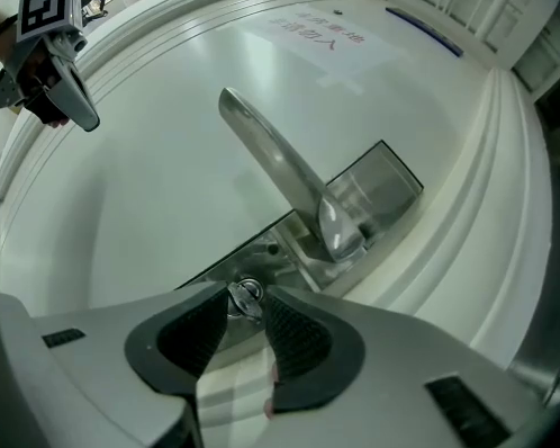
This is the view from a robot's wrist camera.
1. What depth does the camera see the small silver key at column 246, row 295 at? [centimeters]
It's roughly 14.0 centimeters from the lens.
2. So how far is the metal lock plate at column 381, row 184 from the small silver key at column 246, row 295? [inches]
approx 6.4 inches
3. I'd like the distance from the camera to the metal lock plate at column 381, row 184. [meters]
The depth is 0.156 meters.
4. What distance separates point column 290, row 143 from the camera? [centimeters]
Approximately 16.5 centimeters.
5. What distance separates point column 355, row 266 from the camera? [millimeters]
Maybe 145 millimeters.
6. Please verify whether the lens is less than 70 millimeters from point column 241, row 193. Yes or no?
No
